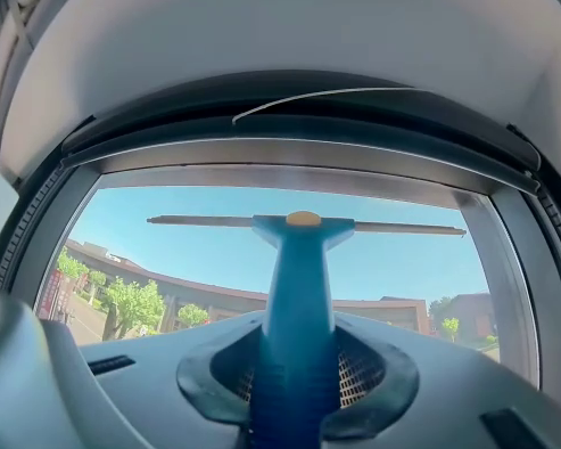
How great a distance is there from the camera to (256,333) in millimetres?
78

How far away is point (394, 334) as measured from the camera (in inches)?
2.46

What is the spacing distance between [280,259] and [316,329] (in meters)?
0.044

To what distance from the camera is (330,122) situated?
12.4 centimetres

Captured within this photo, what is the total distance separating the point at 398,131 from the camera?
11.5cm

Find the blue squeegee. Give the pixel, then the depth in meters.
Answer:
(298, 264), 0.098 meters

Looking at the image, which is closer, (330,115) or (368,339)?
(368,339)

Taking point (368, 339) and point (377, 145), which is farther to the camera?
point (377, 145)

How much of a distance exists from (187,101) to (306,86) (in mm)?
117

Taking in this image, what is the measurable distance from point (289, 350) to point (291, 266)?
0.045 metres

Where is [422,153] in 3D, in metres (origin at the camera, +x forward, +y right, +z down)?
(0.112, 0.119, -0.062)

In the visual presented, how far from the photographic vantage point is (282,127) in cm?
13.0

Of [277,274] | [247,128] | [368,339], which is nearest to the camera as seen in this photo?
[368,339]

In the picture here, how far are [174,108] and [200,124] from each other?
0.043 m

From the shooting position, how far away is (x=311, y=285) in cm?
8.9

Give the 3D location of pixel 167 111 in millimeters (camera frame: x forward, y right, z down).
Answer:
(146, -119, -116)

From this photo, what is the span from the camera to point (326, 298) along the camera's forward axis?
0.276 feet

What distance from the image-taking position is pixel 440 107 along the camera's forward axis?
109 millimetres
